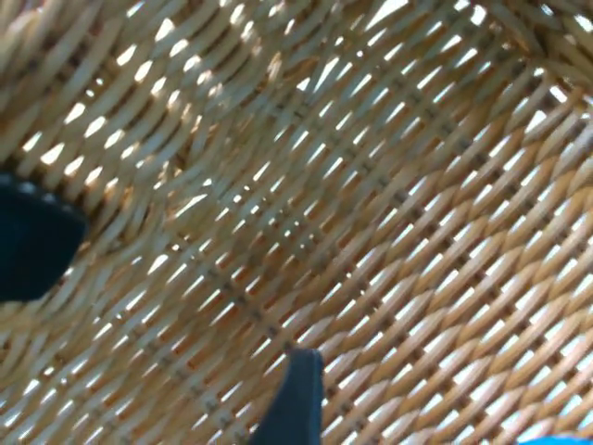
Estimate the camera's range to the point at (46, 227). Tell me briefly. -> 114 mm, roughly.
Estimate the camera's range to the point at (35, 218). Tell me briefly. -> 111 mm, roughly.
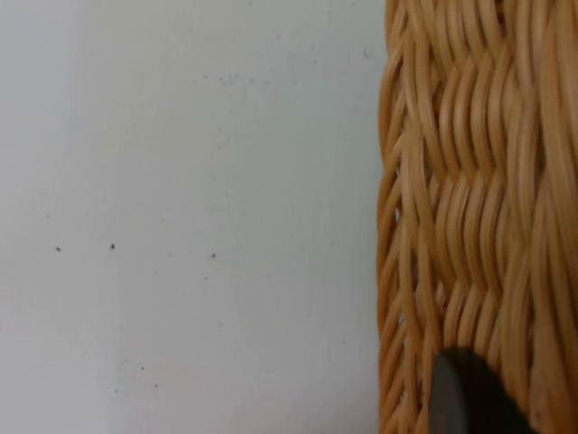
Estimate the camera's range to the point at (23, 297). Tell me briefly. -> 147 mm, roughly.
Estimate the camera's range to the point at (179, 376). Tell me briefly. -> 171 mm, roughly.
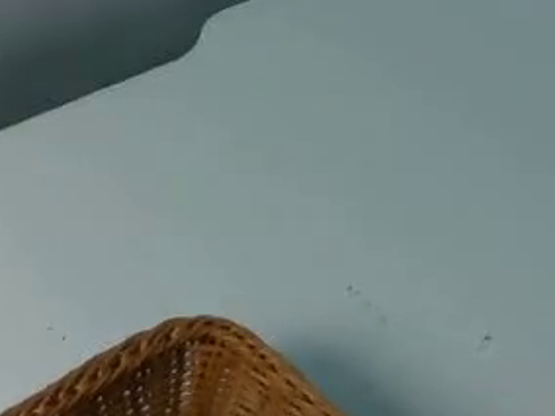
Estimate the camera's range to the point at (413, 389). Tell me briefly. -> 636 mm, roughly.
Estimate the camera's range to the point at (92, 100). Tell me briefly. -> 783 mm, roughly.
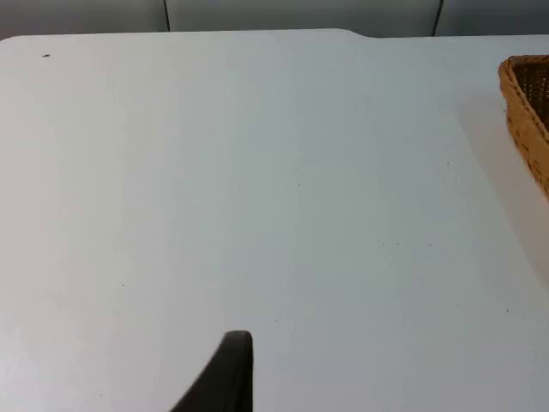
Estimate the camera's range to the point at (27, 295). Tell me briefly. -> 452 mm, roughly.
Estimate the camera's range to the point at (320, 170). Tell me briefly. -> 561 mm, roughly.
